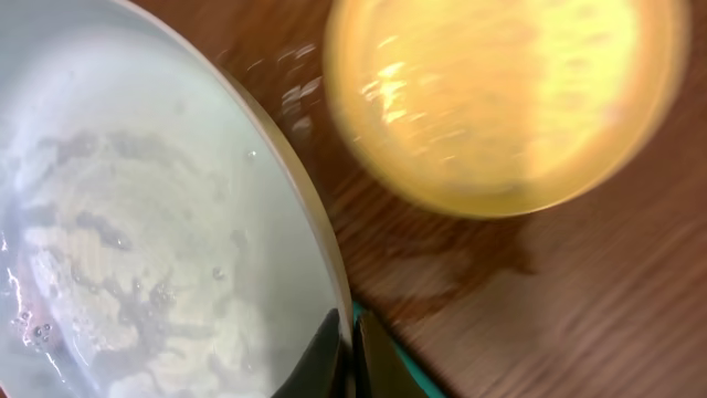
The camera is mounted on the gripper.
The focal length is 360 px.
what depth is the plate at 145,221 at Roughly 12.8 cm.
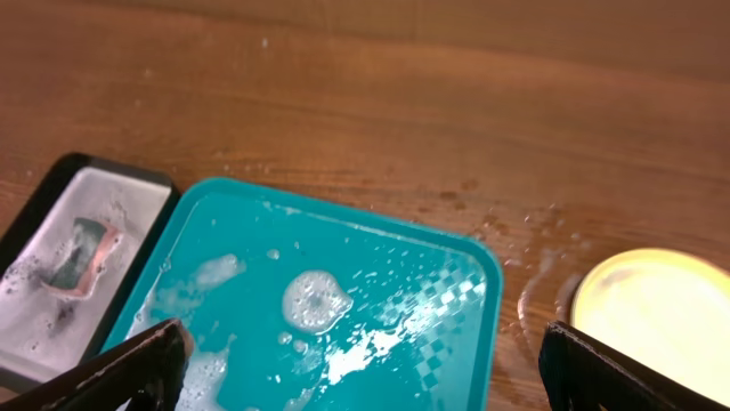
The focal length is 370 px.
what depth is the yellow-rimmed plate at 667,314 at Roughly 37.9 cm.
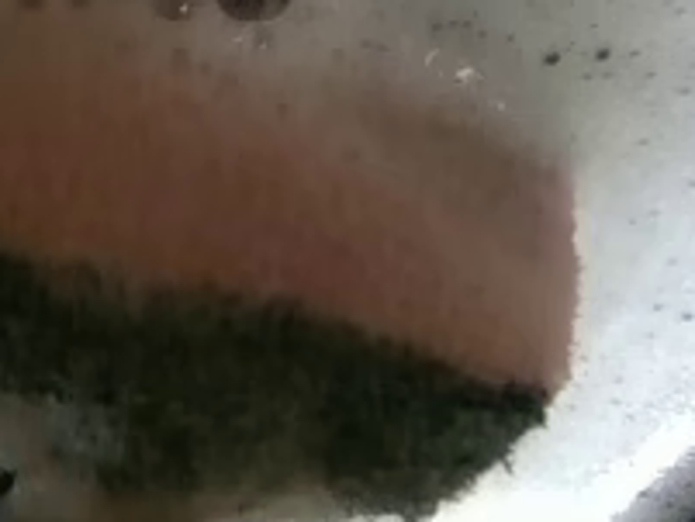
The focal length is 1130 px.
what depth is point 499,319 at Roughly 8.4 cm.
